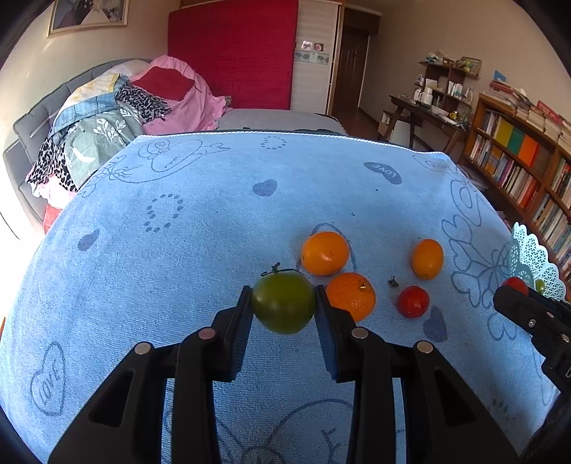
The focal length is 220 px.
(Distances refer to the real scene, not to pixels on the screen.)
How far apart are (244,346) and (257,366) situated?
0.060 metres

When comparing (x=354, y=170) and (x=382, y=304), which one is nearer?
(x=382, y=304)

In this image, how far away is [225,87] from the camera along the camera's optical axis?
2.329 metres

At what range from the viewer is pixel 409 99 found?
6.103 feet

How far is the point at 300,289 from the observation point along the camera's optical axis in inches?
4.17

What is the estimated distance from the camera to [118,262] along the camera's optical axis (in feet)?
0.560

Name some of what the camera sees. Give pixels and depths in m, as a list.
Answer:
- green tomato (283, 303): 0.101 m

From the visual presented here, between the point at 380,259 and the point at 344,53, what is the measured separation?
558.7 centimetres

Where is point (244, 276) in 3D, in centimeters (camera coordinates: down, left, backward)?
(3.4, 3.2, -18.1)

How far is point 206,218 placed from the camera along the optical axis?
0.738ft

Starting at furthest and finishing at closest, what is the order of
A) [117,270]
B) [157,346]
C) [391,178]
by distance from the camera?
[391,178] > [117,270] > [157,346]

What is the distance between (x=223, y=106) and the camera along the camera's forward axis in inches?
67.61

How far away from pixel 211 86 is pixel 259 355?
3.134m

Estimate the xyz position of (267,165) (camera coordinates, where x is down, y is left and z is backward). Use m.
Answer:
(-0.103, 0.024, -0.314)

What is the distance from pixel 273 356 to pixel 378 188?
0.870 feet

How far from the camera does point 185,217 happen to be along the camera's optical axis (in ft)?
0.729

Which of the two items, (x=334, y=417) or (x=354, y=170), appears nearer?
(x=334, y=417)

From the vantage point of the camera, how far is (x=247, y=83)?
231.2 cm
